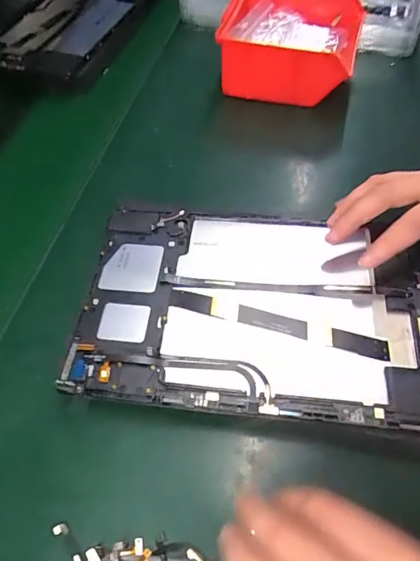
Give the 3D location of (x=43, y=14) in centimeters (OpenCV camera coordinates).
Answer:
(-21.7, -34.7, 57.0)

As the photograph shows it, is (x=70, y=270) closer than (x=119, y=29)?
Yes

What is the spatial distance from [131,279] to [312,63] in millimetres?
268

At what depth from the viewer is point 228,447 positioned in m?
0.289

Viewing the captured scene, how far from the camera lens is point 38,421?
30.2 centimetres

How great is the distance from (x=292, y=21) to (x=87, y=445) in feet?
1.510

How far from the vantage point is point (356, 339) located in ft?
0.970

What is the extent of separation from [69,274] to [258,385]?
0.185 meters

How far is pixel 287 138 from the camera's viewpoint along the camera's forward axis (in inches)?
17.69

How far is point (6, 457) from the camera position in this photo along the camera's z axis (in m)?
0.289

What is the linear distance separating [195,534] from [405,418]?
0.136m

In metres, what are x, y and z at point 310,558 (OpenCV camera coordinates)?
(0.040, 0.111, 0.188)

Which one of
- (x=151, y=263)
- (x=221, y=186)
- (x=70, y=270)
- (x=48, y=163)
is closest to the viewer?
(x=151, y=263)

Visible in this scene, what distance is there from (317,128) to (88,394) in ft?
1.084

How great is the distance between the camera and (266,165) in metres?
0.442

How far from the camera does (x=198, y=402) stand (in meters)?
0.278

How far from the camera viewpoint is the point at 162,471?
0.284 meters

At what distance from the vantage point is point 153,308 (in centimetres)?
31.7

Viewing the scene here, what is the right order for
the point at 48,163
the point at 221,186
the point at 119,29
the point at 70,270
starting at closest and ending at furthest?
the point at 70,270, the point at 221,186, the point at 48,163, the point at 119,29

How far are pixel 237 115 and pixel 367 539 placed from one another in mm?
397

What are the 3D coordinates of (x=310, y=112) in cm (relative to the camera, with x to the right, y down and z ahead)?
(10.3, -17.2, 46.0)

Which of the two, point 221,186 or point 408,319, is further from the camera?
point 221,186

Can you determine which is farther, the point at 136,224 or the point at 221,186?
the point at 221,186
